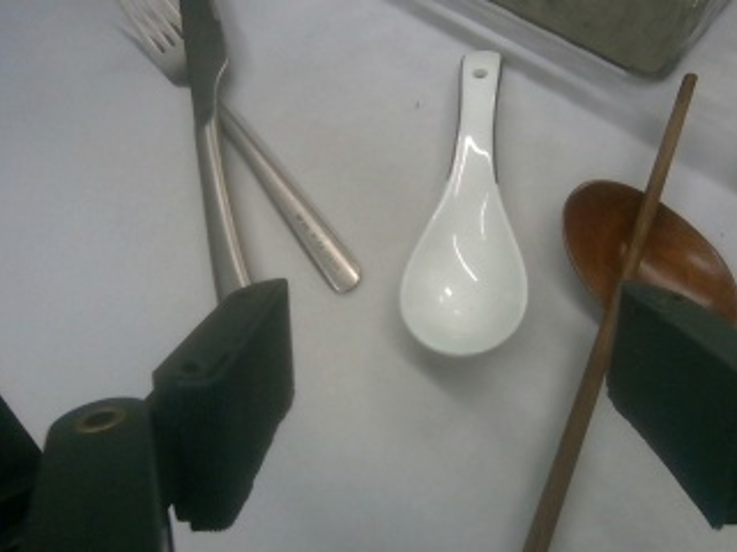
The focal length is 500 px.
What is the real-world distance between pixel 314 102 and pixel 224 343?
0.565 ft

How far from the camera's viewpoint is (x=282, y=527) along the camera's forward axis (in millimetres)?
170

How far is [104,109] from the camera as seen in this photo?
0.25 m

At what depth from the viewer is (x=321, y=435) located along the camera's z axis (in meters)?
0.18

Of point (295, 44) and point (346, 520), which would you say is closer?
point (346, 520)

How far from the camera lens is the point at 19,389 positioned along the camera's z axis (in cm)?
21.0

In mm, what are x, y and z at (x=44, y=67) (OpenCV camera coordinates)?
(-164, -106, 266)

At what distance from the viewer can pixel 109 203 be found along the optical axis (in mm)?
230

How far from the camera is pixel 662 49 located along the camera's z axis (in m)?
0.18

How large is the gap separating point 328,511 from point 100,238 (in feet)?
0.50

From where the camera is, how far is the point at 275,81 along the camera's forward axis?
0.23 m

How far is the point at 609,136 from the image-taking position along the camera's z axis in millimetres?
189

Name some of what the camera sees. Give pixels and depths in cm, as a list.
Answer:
- white spoon [464,258]: 17.3 cm

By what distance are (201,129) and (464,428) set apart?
0.16 m

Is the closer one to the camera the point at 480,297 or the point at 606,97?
the point at 480,297

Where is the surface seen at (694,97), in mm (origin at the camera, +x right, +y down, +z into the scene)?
(128, -70, 186)

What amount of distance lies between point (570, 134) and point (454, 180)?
0.173 ft

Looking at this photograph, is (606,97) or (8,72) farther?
(8,72)
